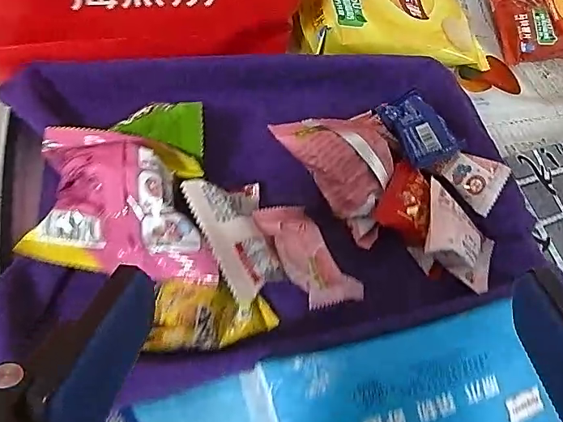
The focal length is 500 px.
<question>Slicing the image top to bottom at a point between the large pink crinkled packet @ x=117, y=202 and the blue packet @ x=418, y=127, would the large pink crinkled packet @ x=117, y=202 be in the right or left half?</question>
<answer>left</answer>
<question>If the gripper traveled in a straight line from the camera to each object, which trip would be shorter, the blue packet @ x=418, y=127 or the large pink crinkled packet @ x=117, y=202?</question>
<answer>the large pink crinkled packet</answer>
